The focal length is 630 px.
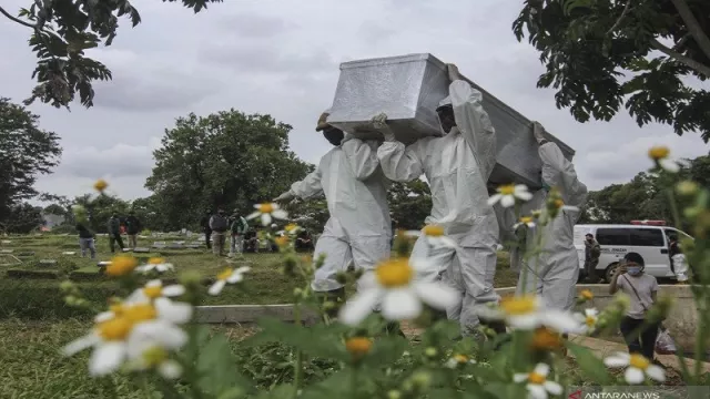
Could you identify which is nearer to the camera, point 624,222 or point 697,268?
point 697,268

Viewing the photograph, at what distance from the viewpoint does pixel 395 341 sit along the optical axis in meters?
1.02

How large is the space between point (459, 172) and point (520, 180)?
85 centimetres

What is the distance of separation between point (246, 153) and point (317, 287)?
29.1m

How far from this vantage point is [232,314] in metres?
5.93

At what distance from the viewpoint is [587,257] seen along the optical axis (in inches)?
518

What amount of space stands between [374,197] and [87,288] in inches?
165

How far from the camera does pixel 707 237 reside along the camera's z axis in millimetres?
890

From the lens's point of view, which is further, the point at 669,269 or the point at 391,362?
the point at 669,269

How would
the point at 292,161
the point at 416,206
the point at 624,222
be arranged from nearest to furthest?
1. the point at 416,206
2. the point at 292,161
3. the point at 624,222

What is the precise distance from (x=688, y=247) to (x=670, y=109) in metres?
9.84

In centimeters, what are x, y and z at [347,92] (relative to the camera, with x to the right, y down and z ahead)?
(-5, -72, 418)

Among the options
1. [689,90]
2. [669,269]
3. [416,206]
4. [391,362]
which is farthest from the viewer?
[416,206]

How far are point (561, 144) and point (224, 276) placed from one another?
4587mm

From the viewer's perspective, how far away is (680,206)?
43.4 inches

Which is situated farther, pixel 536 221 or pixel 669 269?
pixel 669 269

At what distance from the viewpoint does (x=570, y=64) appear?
26.2ft

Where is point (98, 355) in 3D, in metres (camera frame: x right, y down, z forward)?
(-0.24, 0.14, 0.58)

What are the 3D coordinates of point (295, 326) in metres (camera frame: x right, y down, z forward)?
(-0.09, 0.20, 0.96)

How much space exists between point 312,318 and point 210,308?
4.25 ft

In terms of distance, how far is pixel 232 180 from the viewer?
32875mm

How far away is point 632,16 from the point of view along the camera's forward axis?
6.71m

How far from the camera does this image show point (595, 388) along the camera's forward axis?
1851 mm
